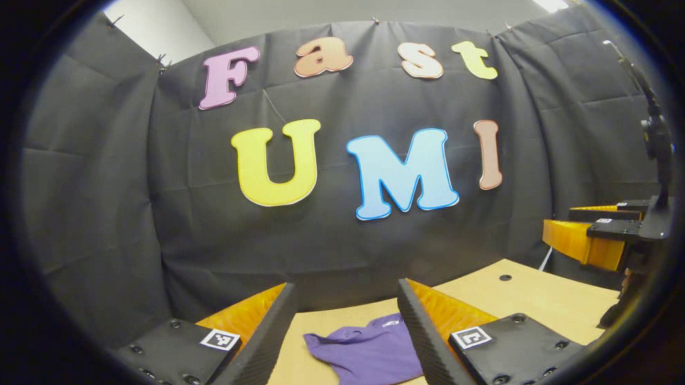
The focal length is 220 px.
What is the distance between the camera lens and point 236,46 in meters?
0.741

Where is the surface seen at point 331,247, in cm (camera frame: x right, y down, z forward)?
(-4.0, 22.8, 78.0)

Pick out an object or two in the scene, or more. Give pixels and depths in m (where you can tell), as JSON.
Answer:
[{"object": "black cloth wall", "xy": [334, 234], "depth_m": 0.784}, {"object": "light wooden table", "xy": [528, 297]}, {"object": "purple garment", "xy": [366, 357]}]

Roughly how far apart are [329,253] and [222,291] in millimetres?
512

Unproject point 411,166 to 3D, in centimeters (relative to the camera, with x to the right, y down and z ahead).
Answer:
(26.2, -11.2, 80.0)

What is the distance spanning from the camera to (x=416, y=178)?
31.62 inches

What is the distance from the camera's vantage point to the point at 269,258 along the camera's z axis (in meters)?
0.760

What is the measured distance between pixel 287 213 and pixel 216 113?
56.0 centimetres

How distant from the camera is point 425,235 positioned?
2.661ft

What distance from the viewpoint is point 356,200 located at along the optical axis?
0.799m

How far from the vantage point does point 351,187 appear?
798mm

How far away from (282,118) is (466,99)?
2.725 ft

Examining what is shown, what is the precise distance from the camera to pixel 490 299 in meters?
0.575

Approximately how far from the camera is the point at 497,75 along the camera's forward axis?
2.751 feet

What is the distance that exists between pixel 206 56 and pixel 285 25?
821 millimetres
